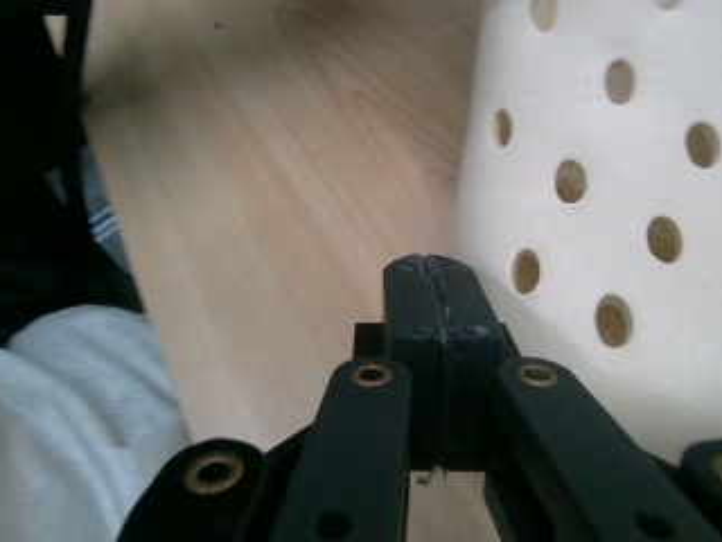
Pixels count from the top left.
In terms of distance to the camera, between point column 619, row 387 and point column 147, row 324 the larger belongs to point column 147, row 324.
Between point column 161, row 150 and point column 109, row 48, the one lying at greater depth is point column 109, row 48.
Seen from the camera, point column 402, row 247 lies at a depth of 7.1 inches.
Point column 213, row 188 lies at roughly 8.9 inches from the camera.
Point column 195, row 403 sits 7.1 inches from the camera.
